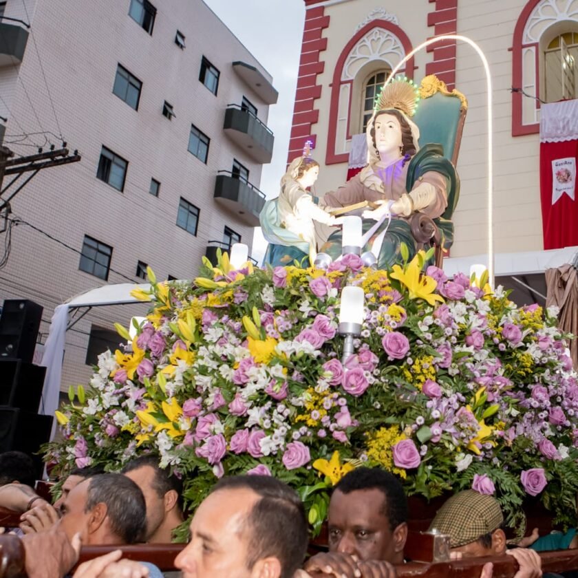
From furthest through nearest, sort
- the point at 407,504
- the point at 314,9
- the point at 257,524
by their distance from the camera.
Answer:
the point at 314,9 → the point at 407,504 → the point at 257,524

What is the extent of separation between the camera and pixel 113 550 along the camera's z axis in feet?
5.00

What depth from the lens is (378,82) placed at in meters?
11.7

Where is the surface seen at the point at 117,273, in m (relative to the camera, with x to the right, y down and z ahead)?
(-4.09, -0.37, 17.20)

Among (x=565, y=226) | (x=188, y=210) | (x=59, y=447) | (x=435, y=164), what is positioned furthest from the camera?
(x=188, y=210)

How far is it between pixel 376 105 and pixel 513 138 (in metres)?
5.63

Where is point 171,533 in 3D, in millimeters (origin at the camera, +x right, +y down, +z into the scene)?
(-463, 965, 2846)

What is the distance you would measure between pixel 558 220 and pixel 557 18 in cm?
311

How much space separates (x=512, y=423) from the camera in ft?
10.7

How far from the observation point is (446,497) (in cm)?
295

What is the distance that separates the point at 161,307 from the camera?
3521 millimetres

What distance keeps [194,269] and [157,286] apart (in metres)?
17.1

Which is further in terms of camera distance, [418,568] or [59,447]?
[59,447]

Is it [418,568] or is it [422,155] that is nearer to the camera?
[418,568]

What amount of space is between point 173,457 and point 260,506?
4.35 ft

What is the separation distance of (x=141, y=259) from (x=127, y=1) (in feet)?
21.1

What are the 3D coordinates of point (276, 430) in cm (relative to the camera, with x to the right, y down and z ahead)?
(-4, 51, 260)

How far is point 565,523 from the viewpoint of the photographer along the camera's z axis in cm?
334

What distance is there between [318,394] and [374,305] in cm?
53

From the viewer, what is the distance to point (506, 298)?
3631mm

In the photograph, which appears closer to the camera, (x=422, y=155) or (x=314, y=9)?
(x=422, y=155)

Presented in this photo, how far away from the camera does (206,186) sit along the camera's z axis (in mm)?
20844

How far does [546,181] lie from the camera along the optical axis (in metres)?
9.91
